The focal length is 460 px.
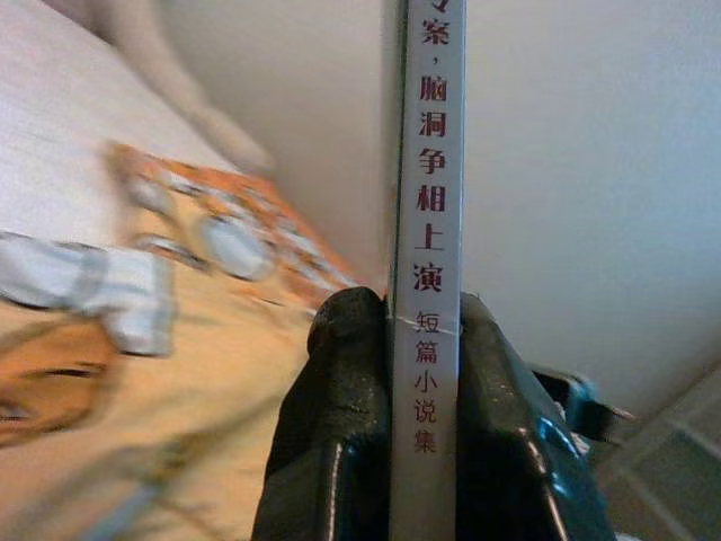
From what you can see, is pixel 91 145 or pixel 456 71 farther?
pixel 91 145

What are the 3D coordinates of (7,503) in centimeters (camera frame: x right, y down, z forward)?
(-22.3, 14.4, 28.4)

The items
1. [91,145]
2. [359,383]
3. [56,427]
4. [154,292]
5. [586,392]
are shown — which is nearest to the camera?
[359,383]

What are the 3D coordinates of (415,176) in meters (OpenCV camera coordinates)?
(0.008, -0.015, 0.072)

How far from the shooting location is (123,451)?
0.328 metres

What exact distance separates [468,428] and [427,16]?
65 mm

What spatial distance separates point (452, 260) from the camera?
0.070 metres

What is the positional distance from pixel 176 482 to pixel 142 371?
9.6 cm

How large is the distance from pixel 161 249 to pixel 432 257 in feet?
1.922

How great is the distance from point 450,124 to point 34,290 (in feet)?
1.505

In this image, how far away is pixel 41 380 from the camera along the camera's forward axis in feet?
1.178

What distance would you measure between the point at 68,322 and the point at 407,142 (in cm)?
44.0

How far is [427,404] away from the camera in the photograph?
0.066 meters

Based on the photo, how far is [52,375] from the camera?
1.195 ft

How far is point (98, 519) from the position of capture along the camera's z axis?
30.7cm

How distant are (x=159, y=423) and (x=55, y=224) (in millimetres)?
309

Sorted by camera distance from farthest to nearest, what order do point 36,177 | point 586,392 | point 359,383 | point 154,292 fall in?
point 36,177, point 154,292, point 586,392, point 359,383

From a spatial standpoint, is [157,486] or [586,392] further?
[157,486]

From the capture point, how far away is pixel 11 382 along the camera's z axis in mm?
355

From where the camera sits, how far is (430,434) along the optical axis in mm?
65

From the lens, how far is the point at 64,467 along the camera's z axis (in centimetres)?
30.9

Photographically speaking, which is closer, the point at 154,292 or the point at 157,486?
the point at 157,486

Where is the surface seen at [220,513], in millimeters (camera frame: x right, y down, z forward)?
(-126, 209, 393)
